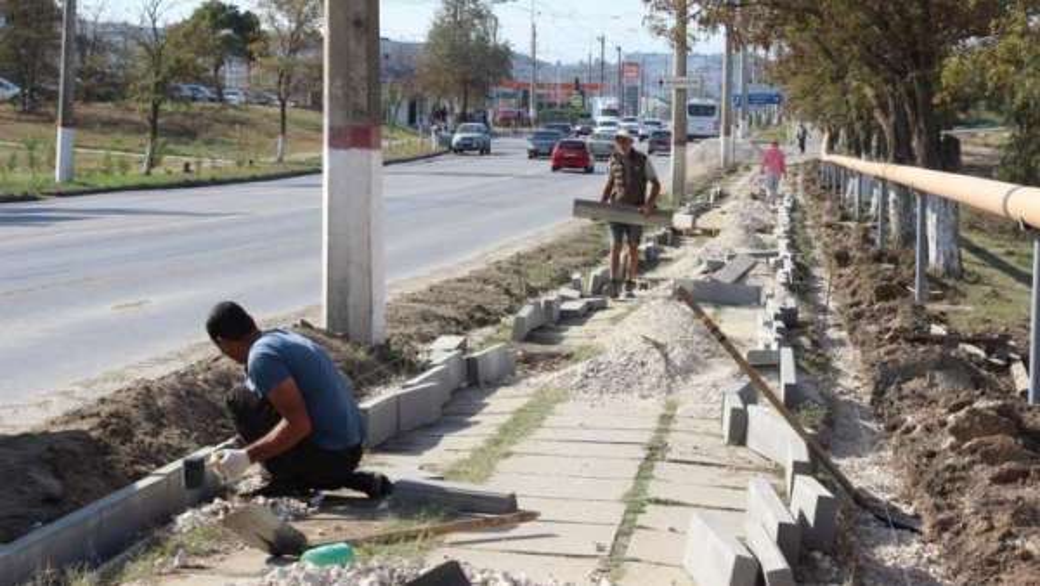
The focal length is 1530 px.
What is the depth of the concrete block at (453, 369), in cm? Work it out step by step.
Opposite edges: (445, 355), (464, 386)
Real size ≈ 24.1 cm
Size in the image = √((464 − 445)² + (386 − 355)²) = 36 px
Depth = focal length × real size ÷ size in the image = 1530 × 24.1 ÷ 36 = 1024.2 cm
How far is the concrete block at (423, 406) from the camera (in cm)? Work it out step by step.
Opposite edges: (420, 383), (420, 427)
Real size ≈ 25.8 cm
Size in the image = 427 − 383 = 44 px
Depth = focal length × real size ÷ size in the image = 1530 × 25.8 ÷ 44 = 897.1 cm
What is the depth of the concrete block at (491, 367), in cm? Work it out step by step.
Opposite edges: (466, 364), (515, 364)
Real size ≈ 34.0 cm
Size in the image = 515 − 466 = 49 px
Depth = focal length × real size ÷ size in the image = 1530 × 34.0 ÷ 49 = 1061.6 cm
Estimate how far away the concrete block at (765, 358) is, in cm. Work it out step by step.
Opposite edges: (746, 358), (779, 358)
Real size ≈ 22.4 cm
Size in the image = 779 − 746 = 33 px
Depth = focal length × real size ÷ size in the image = 1530 × 22.4 ÷ 33 = 1038.5 cm
